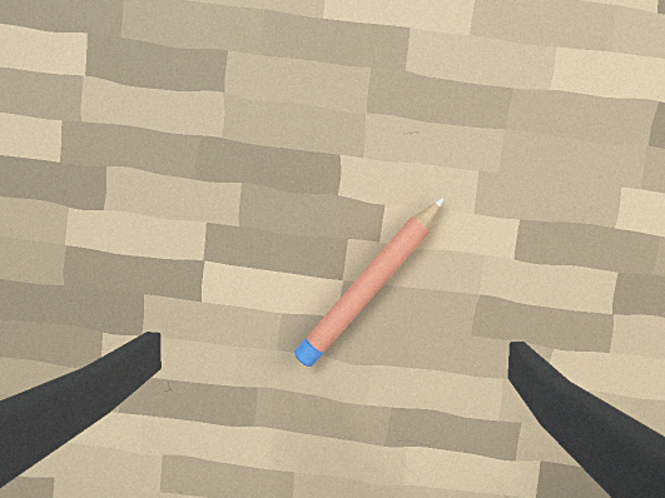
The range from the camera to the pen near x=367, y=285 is twenty-three centimetres.
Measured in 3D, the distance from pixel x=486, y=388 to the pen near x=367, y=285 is seven centimetres.
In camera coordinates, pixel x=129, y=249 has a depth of twenty-five centimetres.
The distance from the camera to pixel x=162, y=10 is twenty-three centimetres.
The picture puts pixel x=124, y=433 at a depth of twenty-six centimetres.
